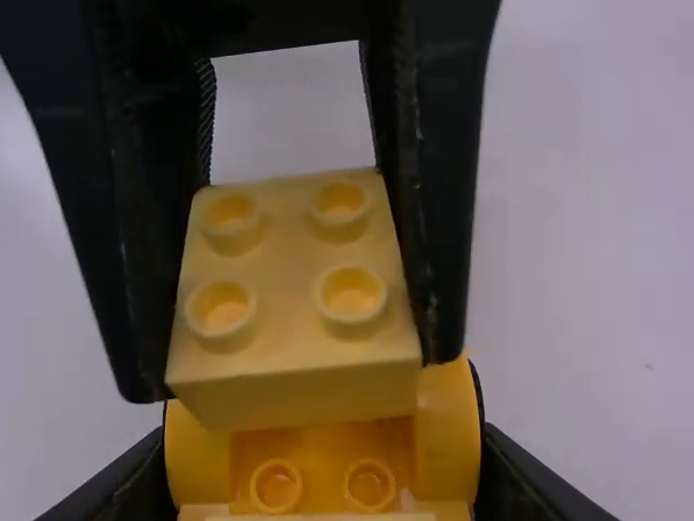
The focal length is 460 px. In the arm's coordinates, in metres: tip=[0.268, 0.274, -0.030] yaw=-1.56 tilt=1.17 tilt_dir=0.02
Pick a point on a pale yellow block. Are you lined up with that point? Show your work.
Pale yellow block: at (293, 295)
Where the gripper would land if lowered vertically: (326, 451)
Gap right in the image: about -0.004 m
Gap up in the image: about 0.005 m
Image right, in the arm's axes = (cos(yaw), sin(yaw)) = (cos(-1.56), sin(-1.56)) = (0.011, -1.000)
Image up, in the arm's axes = (-sin(yaw), cos(yaw)) = (1.000, 0.011)
Move = gap right * image right + gap up * image up = -0.004 * (0.011, -1.000) + 0.005 * (1.000, 0.011) = (0.005, 0.004) m
New position = tip + move = (0.268, 0.274) + (0.005, 0.004) = (0.273, 0.278) m
Distance to move = sqrt(0.005^2 + 0.004^2) = 0.006 m
Lined up (within 0.02 m)? 0.006 < 0.02, so yes
